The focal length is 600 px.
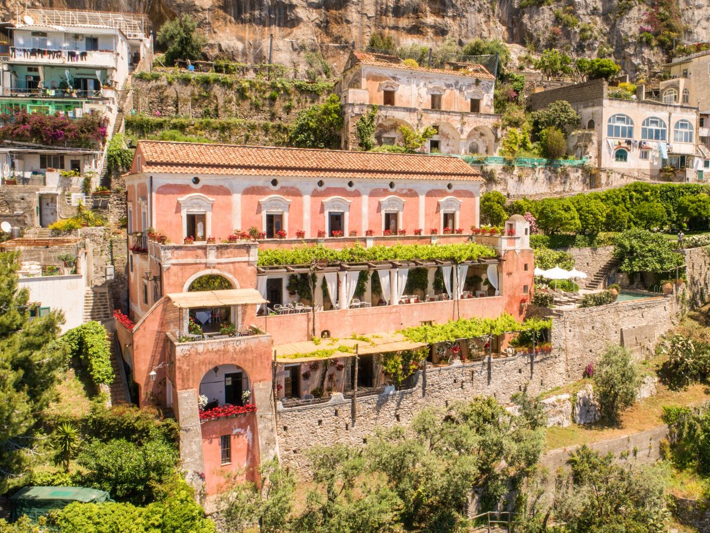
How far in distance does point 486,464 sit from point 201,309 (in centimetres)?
1306

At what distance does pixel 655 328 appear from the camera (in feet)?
113

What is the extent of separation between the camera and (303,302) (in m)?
27.5

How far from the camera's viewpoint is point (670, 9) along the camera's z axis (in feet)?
234

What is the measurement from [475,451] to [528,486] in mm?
3160

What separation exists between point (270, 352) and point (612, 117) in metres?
40.9

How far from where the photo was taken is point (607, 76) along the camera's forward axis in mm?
64837

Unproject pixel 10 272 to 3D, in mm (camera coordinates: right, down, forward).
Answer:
(-11407, 185, 19699)

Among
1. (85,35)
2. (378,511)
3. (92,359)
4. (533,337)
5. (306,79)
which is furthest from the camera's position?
(306,79)

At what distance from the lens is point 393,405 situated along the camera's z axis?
987 inches

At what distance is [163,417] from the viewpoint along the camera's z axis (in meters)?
21.6

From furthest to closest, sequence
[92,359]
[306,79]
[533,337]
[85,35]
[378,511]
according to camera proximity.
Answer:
[306,79] → [85,35] → [533,337] → [92,359] → [378,511]

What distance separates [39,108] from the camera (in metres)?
40.5

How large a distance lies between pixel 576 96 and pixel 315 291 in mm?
36613

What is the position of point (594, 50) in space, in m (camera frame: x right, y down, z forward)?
(28.32, -25.47, 70.97)

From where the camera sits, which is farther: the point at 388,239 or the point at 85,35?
the point at 85,35

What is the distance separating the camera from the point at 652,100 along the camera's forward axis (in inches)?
2159

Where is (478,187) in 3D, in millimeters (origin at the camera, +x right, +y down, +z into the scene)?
(6951, -4433, 33665)

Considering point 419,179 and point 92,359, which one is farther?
point 419,179

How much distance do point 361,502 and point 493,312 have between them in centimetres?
1495

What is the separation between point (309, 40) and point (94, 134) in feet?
90.6

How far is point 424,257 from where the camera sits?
1165 inches
